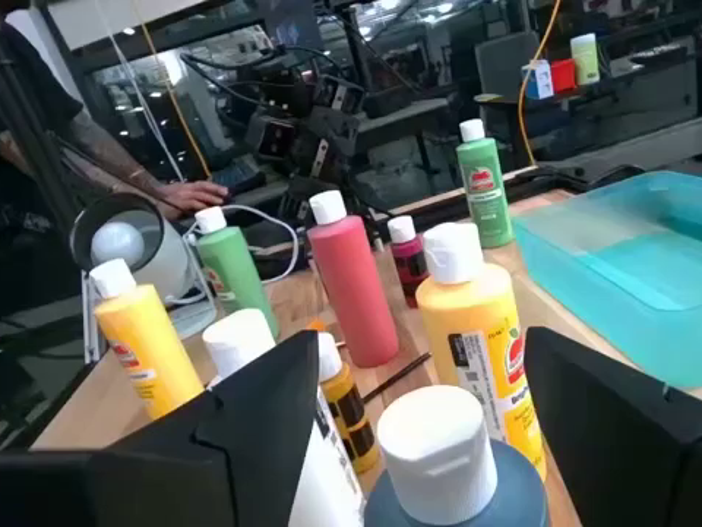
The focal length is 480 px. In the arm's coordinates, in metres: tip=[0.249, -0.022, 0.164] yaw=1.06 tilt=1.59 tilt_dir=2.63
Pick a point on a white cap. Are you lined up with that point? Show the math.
White cap: pixel (432, 436)
Where the gripper would land if lowered vertically: (465, 458)
Gap right in the image ~ -0.007 m
Gap up in the image ~ 0.006 m
Image right, in the arm's axes = (cos(yaw), sin(yaw)) = (cos(1.06), sin(1.06)) = (0.489, 0.872)
Image up, in the arm's axes = (-sin(yaw), cos(yaw)) = (-0.872, 0.489)
Move = gap right * image right + gap up * image up = -0.007 * (0.489, 0.872) + 0.006 * (-0.872, 0.489) = (-0.009, -0.003) m
New position = tip + move = (0.249, -0.022) + (-0.009, -0.003) = (0.240, -0.025) m
Distance to move = sqrt((-0.009)**2 + (-0.003)**2) = 0.009 m
Lined up (within 0.02 m)? 0.009 < 0.02, so yes
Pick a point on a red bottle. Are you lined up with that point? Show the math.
Red bottle: pixel (407, 240)
Where the gripper would land if lowered vertically: (465, 458)
Gap right in the image ~ -0.015 m
Gap up in the image ~ 0.383 m
Image right, in the arm's axes = (cos(yaw), sin(yaw)) = (cos(1.06), sin(1.06)) = (0.489, 0.872)
Image up, in the arm's axes = (-sin(yaw), cos(yaw)) = (-0.872, 0.489)
Move = gap right * image right + gap up * image up = -0.015 * (0.489, 0.872) + 0.383 * (-0.872, 0.489) = (-0.341, 0.174) m
New position = tip + move = (0.249, -0.022) + (-0.341, 0.174) = (-0.092, 0.152) m
Distance to move = sqrt((-0.341)**2 + 0.174**2) = 0.383 m
Lined up (within 0.02 m)? 0.383 >= 0.02, so no
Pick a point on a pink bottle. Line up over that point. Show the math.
Pink bottle: pixel (344, 261)
Where the gripper would land if lowered vertically: (465, 458)
Gap right in the image ~ -0.067 m
Gap up in the image ~ 0.282 m
Image right, in the arm's axes = (cos(yaw), sin(yaw)) = (cos(1.06), sin(1.06)) = (0.489, 0.872)
Image up, in the arm's axes = (-sin(yaw), cos(yaw)) = (-0.872, 0.489)
Move = gap right * image right + gap up * image up = -0.067 * (0.489, 0.872) + 0.282 * (-0.872, 0.489) = (-0.279, 0.079) m
New position = tip + move = (0.249, -0.022) + (-0.279, 0.079) = (-0.030, 0.057) m
Distance to move = sqrt((-0.279)**2 + 0.079**2) = 0.290 m
Lined up already (within 0.02 m)? 0.290 >= 0.02, so no
